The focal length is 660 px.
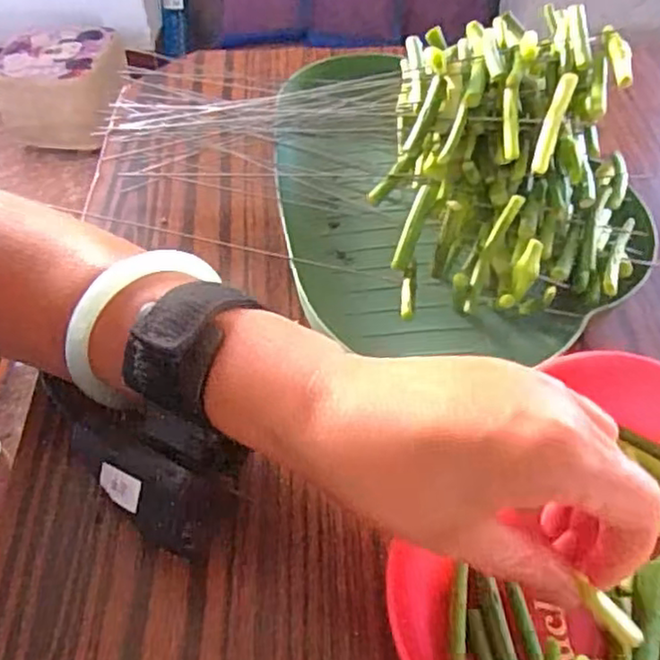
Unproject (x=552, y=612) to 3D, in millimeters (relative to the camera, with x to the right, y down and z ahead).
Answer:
(85, 107, 261)

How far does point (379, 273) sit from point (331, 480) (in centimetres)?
17.6

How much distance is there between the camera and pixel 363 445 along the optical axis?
20.5 cm

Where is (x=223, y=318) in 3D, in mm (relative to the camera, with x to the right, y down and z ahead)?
(-38, -4, 229)

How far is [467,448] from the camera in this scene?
0.652 ft

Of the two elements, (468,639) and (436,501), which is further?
(468,639)

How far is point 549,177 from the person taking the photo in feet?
1.113

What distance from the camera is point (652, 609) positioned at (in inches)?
9.97

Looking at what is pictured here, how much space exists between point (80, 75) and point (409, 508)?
1.565 meters

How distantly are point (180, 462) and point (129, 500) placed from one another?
31 mm

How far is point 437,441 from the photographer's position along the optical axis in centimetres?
20.0

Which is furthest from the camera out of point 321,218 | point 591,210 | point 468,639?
point 321,218

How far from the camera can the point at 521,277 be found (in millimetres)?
309

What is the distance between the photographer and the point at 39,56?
1.528 metres

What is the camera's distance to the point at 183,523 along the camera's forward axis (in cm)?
27.3

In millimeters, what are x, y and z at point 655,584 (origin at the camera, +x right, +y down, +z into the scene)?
(122, 95, 258)

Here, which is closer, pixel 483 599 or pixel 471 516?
pixel 471 516

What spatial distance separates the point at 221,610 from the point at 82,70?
1552 millimetres

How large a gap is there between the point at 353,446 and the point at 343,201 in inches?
8.55

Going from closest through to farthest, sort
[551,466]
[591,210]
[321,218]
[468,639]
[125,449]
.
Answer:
1. [551,466]
2. [468,639]
3. [125,449]
4. [591,210]
5. [321,218]

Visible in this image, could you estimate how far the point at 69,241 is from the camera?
266mm

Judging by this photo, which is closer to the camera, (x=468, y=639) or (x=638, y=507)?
(x=638, y=507)

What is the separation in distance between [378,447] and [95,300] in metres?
0.121
